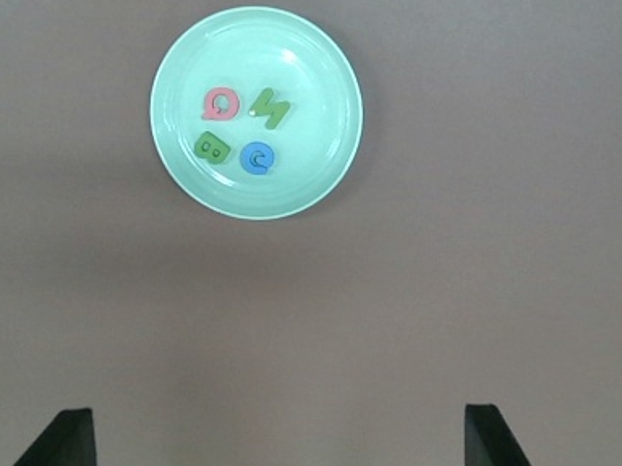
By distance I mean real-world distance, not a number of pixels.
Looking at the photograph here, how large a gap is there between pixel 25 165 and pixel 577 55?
547 millimetres

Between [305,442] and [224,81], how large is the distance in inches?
15.39

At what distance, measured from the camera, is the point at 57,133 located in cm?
61.6

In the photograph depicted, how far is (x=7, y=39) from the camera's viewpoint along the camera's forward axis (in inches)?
23.39

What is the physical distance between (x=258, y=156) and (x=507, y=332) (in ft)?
1.019

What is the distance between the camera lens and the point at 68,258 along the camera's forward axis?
650 millimetres

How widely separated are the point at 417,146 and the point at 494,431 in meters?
0.489

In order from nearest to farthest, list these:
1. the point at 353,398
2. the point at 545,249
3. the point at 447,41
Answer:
the point at 447,41, the point at 545,249, the point at 353,398

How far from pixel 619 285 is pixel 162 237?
462 mm

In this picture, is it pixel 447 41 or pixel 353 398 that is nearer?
pixel 447 41

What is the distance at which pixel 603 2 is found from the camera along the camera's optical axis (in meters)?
0.557

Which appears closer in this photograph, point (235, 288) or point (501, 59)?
point (501, 59)

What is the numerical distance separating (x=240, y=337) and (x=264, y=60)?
0.284m

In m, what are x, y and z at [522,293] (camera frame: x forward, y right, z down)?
(0.635, 0.214, 0.061)

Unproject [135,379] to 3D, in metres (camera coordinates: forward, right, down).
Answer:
(0.682, -0.187, 0.155)

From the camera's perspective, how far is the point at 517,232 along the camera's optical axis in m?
0.618

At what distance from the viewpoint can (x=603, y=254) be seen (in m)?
0.620

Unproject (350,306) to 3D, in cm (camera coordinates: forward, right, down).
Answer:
(64.7, 4.1, 7.4)

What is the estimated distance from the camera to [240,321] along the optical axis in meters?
0.658

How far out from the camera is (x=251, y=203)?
0.611m

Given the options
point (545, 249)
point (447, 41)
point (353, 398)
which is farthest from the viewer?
point (353, 398)

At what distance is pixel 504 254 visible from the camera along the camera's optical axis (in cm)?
62.5

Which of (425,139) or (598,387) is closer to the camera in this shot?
(425,139)
